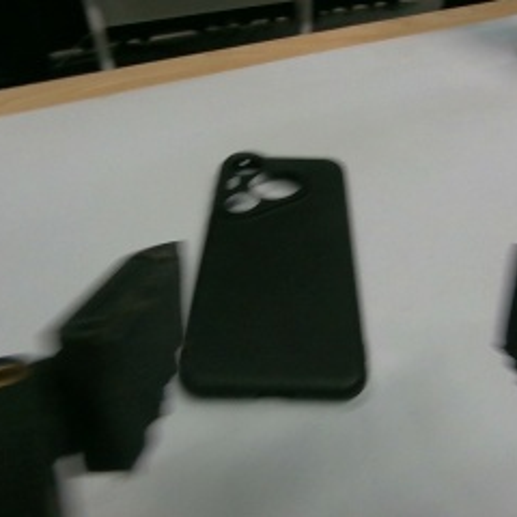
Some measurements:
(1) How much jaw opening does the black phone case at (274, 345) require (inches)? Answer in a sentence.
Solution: The real-world width of the black phone case at (274, 345) is close to 2.9 in.
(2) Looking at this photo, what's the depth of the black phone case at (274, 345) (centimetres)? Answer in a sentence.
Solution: The black phone case at (274, 345) sits 19.5 cm from the camera.
